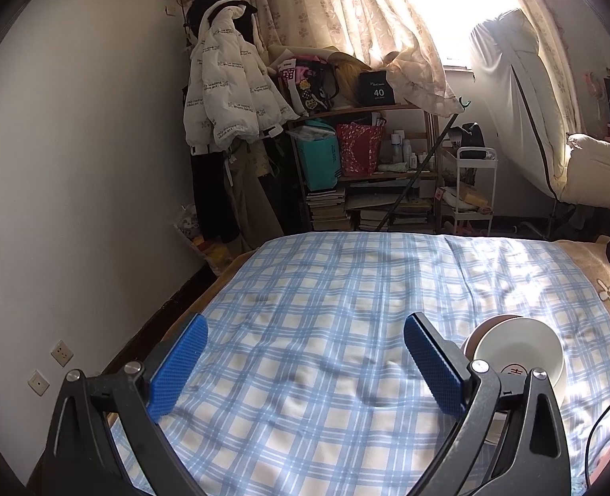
The real-world distance between the spot at pixel (322, 402) and the spot at pixel (353, 182) is approximately 107.7 centimeters.
Looking at the spot at pixel (438, 229) and the spot at pixel (327, 400), the camera sits closer to the spot at pixel (327, 400).
For the spot at pixel (257, 84) versus the spot at pixel (261, 385), the deeper object is the spot at pixel (257, 84).
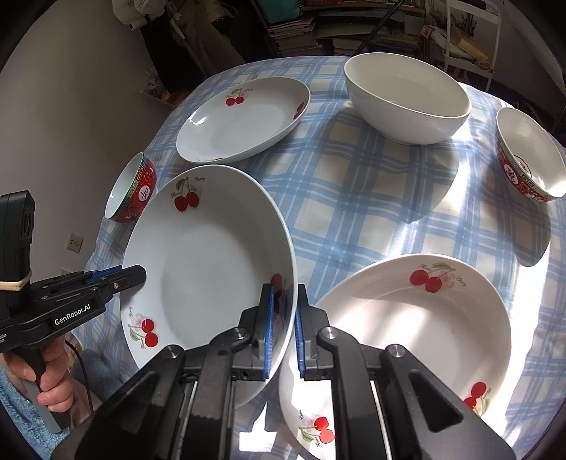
The real-world distance between the spot at pixel (289, 266) and the spot at pixel (130, 231) is approximately 30.8 centimeters.
Looking at the spot at pixel (388, 91) and the spot at pixel (130, 231), the camera sits closer to the spot at pixel (388, 91).
For the spot at pixel (250, 73) versus the spot at pixel (289, 266), the deeper object is the spot at pixel (250, 73).
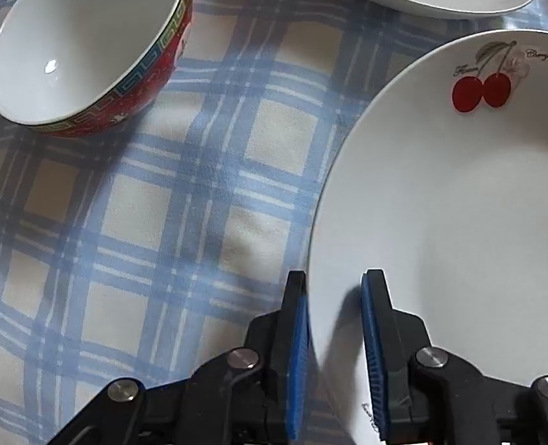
The real-world distance between the spot at pixel (294, 396) and the spot at pixel (388, 386) is approximately 2.0 centimeters.
Looking at the spot at pixel (511, 262) and the spot at pixel (294, 396), the camera sits closer to the spot at pixel (294, 396).
For the spot at pixel (388, 386) versus the spot at pixel (349, 27), the deeper object is the spot at pixel (349, 27).
